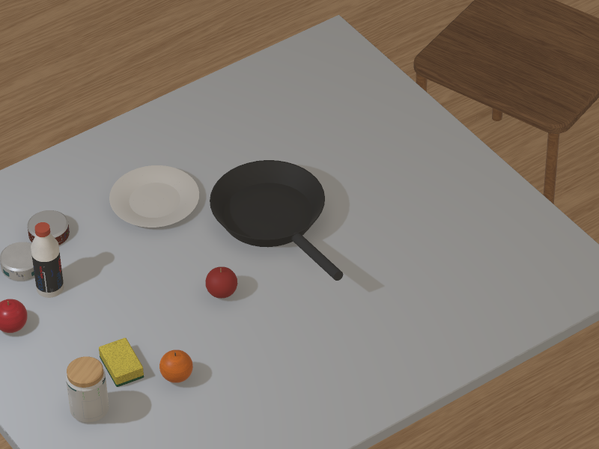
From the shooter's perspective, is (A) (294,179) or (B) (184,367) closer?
(B) (184,367)

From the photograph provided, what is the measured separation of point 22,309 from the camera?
183.09 inches

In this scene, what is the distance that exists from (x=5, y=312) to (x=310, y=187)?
716 millimetres

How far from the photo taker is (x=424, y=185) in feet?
16.285

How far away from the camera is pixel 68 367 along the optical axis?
4454 millimetres

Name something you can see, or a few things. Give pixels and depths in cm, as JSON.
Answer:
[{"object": "jar", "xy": [87, 389], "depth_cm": 443.6}, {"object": "sponge", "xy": [121, 362], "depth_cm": 457.4}]

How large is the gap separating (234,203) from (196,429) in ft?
2.042

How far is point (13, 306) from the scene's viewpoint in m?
4.644

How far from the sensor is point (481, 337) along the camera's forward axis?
182.99 inches

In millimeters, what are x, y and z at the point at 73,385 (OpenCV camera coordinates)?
(-427, 304, 4437)

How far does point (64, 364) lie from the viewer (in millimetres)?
4614

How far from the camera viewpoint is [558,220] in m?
4.880

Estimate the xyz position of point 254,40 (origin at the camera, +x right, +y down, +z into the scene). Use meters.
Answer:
(-0.126, -0.515, 6.549)

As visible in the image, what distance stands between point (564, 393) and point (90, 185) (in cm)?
132.9

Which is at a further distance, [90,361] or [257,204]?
[257,204]

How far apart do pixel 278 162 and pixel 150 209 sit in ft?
0.942

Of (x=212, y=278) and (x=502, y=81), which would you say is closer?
(x=212, y=278)

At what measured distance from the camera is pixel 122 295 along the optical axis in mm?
4748
